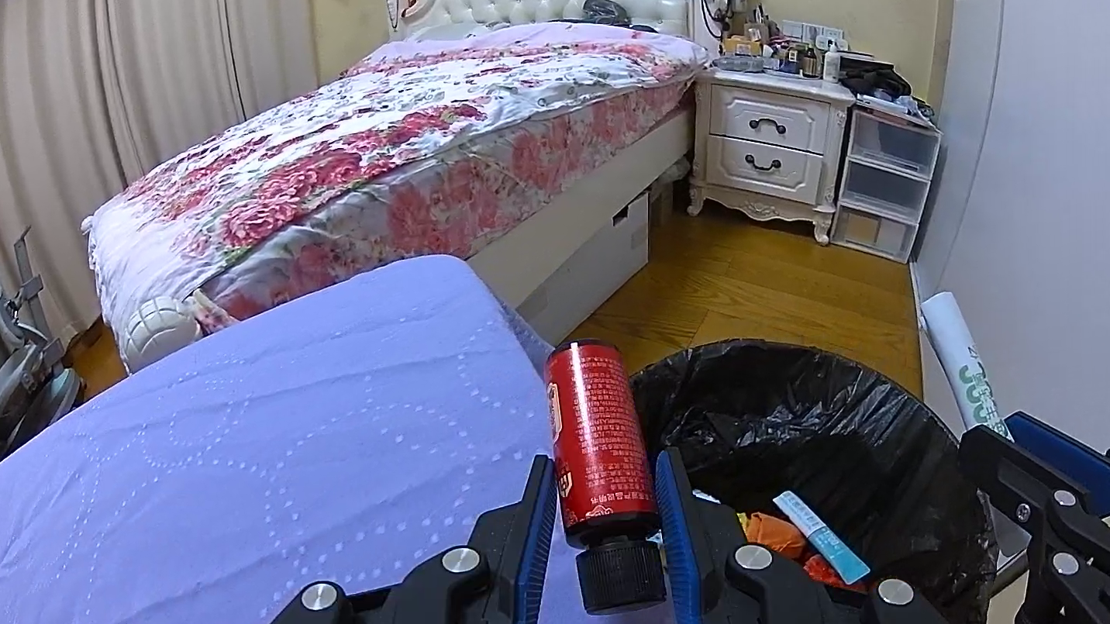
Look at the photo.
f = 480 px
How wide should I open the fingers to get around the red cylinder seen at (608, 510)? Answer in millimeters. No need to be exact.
22 mm

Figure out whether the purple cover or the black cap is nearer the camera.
the black cap

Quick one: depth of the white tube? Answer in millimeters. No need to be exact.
135 mm

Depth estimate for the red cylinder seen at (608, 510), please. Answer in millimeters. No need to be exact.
102 mm

